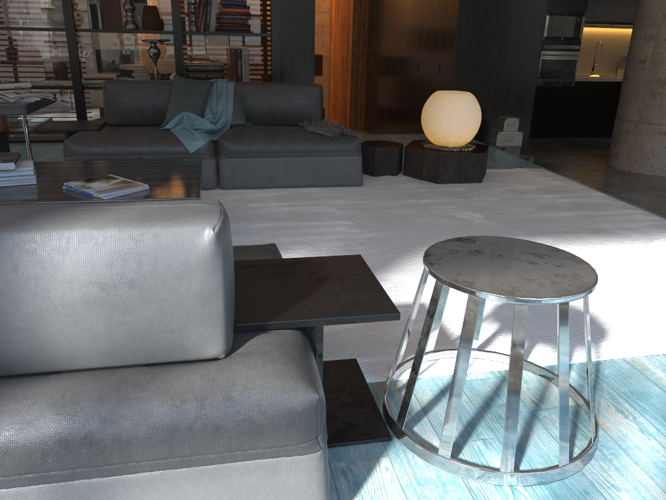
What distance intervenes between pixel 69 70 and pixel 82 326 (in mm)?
5356

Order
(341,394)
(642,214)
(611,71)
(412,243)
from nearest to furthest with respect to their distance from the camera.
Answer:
(341,394)
(412,243)
(642,214)
(611,71)

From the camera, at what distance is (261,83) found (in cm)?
446

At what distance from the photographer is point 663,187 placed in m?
6.42

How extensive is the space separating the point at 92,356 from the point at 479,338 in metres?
1.41

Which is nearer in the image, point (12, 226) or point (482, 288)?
point (12, 226)

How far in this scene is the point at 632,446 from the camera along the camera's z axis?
1589mm

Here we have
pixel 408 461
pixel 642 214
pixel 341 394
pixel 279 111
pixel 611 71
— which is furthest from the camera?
pixel 611 71

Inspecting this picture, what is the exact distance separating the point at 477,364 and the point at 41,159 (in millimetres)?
4325

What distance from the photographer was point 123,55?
5977 millimetres

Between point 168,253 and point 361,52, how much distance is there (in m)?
8.93

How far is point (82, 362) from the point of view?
1189 mm

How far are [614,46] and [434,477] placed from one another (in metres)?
10.8

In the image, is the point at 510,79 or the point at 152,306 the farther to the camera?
the point at 510,79

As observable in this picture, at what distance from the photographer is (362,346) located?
2.06m

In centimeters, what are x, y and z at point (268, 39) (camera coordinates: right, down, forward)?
(-69, -226, 620)

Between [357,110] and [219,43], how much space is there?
399cm

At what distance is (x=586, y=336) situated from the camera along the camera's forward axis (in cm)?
146

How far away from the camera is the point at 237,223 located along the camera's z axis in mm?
3325

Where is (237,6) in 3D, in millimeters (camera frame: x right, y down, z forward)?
(-957, -2440, 5794)

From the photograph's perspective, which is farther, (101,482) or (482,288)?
(482,288)

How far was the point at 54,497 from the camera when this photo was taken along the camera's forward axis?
3.63 ft

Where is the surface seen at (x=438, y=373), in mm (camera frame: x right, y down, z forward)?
(349, 407, 1907)
